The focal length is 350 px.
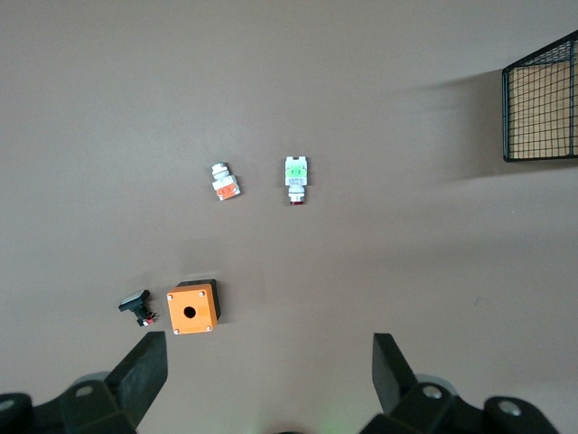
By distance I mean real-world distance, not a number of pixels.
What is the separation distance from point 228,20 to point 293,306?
0.525 m

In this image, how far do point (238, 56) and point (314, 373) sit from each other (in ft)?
1.992

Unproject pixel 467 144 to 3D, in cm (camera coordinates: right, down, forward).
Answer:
(30.8, -13.4, 61.1)

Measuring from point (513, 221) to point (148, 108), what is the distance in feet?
2.257

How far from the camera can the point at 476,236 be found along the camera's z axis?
0.633 m

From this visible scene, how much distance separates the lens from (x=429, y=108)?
0.605 metres

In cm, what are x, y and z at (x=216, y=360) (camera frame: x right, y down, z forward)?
(-15.0, 27.6, 69.1)

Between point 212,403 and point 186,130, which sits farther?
point 212,403

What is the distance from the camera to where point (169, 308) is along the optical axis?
67.9 cm

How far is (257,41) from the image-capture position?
1.972ft

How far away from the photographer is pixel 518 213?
624 mm

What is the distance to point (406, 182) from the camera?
62.5 centimetres

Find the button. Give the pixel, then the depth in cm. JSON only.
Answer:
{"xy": [295, 176], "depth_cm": 60.4}

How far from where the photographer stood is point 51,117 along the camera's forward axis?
0.634 meters

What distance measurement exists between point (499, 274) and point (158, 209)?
644 millimetres

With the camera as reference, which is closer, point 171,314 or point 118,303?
point 171,314

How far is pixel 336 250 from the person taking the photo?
2.126ft

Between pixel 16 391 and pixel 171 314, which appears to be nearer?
pixel 171 314
